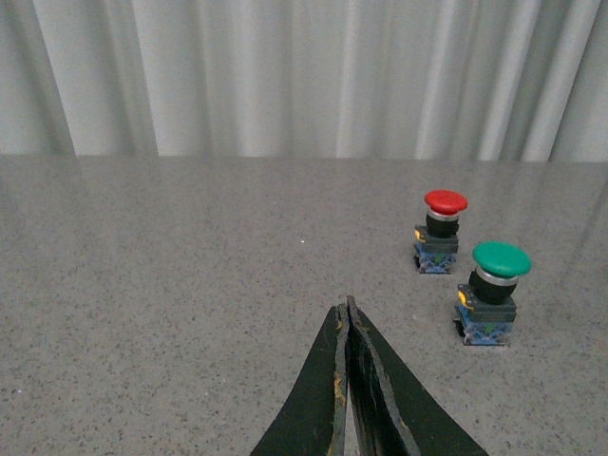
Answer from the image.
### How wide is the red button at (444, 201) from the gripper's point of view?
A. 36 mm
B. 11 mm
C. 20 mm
A. 36 mm

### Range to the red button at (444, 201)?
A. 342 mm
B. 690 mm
A. 342 mm

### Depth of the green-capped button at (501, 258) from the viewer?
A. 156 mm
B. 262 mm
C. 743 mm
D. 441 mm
B. 262 mm

